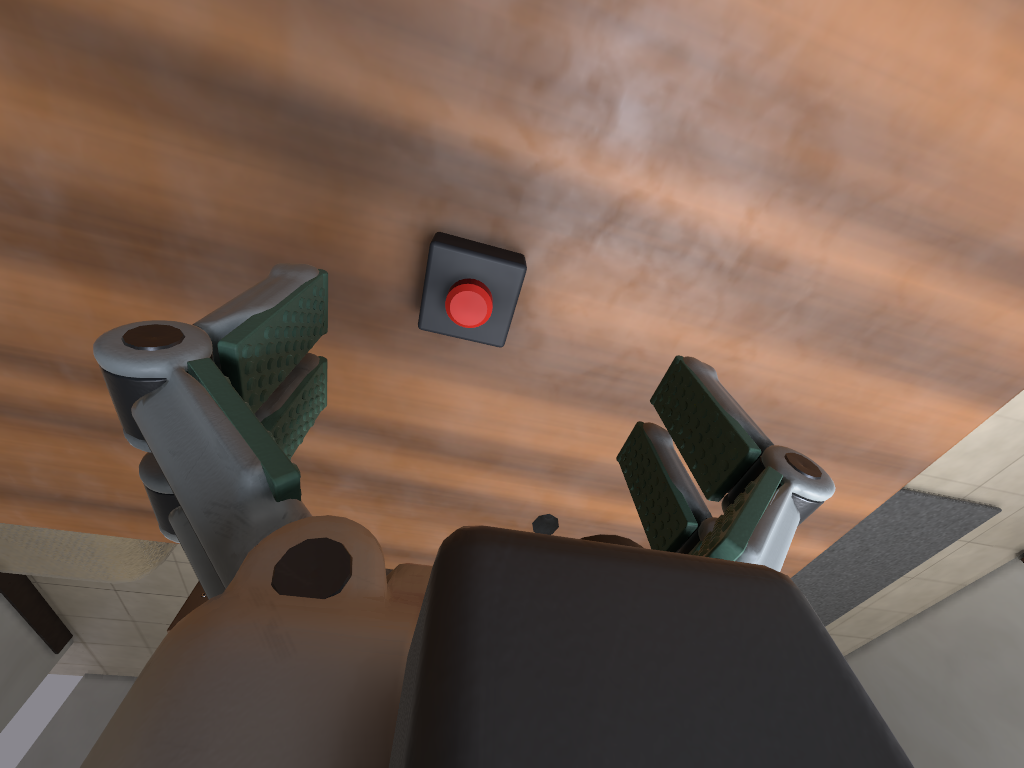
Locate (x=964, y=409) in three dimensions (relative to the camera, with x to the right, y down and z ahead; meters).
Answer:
(0.390, 0.022, 0.335)

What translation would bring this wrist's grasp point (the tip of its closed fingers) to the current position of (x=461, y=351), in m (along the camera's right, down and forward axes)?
(-0.032, -0.023, 0.153)

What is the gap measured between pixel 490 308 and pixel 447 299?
0.03m

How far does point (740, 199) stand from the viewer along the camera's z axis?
23.5 centimetres

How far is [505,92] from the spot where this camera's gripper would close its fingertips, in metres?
0.16

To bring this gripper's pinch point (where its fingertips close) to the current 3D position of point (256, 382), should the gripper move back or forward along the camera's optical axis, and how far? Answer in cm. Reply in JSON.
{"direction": "back", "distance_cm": 5.2}

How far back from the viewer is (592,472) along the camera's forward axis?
1.206 ft

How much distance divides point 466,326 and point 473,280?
28 millimetres

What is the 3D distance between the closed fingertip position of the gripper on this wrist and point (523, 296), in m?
0.14

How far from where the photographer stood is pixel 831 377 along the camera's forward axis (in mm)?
312

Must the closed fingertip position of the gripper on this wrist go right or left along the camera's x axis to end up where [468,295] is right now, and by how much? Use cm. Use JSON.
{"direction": "left", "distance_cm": 2.0}

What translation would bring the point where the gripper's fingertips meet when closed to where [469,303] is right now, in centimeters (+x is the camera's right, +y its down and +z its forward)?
(-1.9, -4.5, 9.1)

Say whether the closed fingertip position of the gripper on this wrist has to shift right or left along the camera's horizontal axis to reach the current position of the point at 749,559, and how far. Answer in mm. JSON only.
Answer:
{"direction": "right", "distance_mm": 47}

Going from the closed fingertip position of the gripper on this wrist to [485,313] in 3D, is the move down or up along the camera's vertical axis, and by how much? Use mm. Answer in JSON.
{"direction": "up", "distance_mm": 40}

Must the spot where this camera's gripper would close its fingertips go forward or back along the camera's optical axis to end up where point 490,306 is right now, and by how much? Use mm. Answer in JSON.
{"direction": "forward", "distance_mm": 94}

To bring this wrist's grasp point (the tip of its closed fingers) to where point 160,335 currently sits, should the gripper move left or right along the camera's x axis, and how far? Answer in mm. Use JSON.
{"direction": "left", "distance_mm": 58}

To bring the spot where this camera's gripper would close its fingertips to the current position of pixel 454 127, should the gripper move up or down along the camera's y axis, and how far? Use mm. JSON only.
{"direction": "up", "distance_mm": 137}

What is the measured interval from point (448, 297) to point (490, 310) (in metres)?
0.03

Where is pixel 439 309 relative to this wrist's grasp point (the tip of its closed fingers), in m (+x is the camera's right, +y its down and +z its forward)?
(-0.040, -0.045, 0.106)

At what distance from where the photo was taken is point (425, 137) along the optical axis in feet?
0.70
